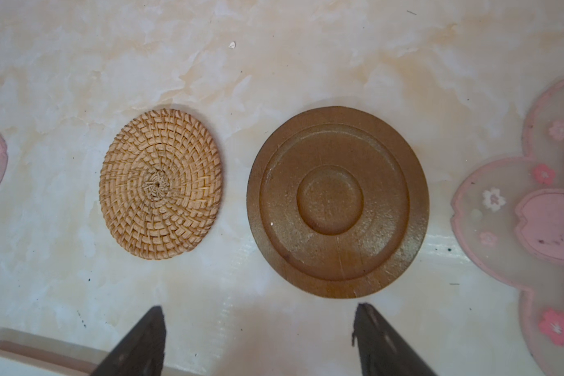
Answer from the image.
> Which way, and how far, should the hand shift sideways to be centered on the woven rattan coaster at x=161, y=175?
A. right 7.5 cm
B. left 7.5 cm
B.
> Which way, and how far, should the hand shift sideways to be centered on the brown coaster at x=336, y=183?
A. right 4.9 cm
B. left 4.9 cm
A.
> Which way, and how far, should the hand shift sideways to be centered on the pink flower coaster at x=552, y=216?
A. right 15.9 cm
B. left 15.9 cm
A.
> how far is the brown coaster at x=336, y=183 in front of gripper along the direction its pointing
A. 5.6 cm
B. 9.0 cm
B.
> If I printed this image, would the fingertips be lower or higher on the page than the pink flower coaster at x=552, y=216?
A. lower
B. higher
A.
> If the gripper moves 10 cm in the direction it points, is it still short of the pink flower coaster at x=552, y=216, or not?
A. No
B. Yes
A.
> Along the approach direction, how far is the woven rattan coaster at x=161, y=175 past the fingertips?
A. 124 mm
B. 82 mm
A.
